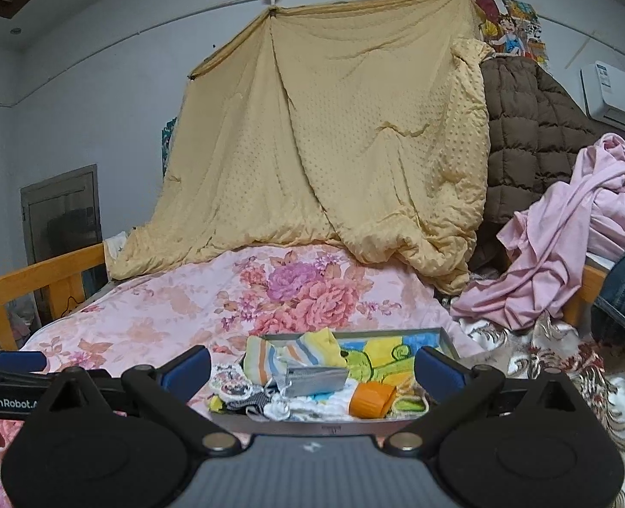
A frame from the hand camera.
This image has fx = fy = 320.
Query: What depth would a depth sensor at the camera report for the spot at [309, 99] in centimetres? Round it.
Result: around 107 centimetres
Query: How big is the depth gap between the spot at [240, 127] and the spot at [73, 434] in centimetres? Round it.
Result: around 102 centimetres
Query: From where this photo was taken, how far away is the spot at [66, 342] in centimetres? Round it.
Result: around 41 centimetres
